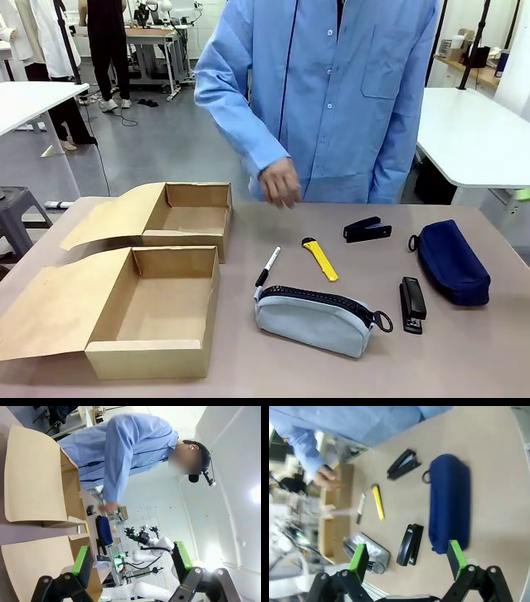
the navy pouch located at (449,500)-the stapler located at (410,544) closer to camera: The navy pouch.
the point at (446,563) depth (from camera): 13.2 inches.
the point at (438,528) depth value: 11.2 inches.
